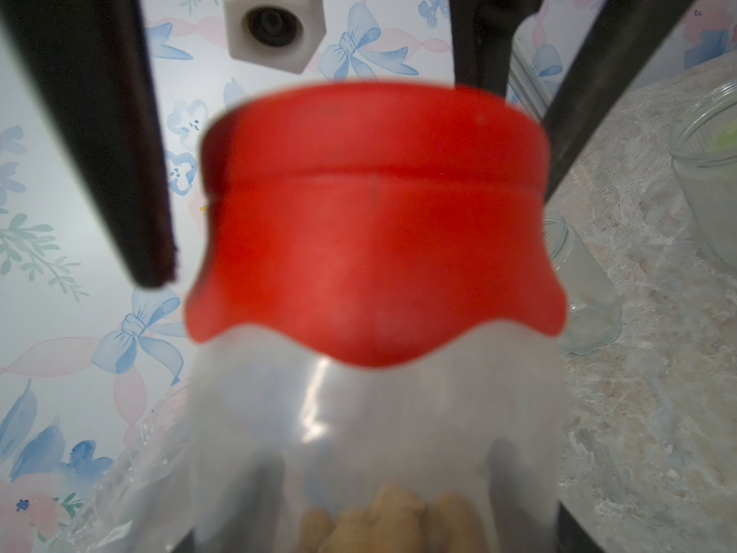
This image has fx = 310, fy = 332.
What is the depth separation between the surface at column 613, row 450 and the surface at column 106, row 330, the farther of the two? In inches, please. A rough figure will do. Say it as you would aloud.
ten inches
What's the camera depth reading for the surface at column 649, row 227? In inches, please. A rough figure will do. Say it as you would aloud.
thirteen inches
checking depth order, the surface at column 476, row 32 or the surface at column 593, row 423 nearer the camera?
the surface at column 476, row 32
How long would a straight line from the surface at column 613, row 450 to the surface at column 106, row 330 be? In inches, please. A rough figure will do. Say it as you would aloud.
twenty-five inches
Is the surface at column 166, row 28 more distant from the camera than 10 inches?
yes
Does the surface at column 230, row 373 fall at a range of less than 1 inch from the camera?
no
